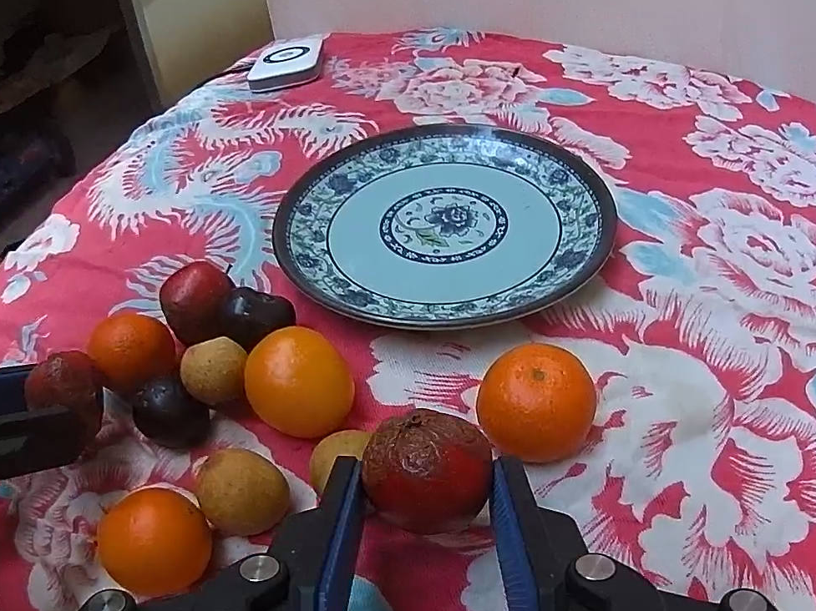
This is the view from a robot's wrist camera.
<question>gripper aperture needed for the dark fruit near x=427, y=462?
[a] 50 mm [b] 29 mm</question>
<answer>b</answer>
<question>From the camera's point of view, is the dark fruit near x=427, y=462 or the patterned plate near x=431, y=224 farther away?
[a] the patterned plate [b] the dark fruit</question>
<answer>a</answer>
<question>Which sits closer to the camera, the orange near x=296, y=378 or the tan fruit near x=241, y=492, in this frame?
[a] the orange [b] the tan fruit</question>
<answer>b</answer>
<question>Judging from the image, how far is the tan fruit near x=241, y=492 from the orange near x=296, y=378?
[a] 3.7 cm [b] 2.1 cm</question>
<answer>a</answer>
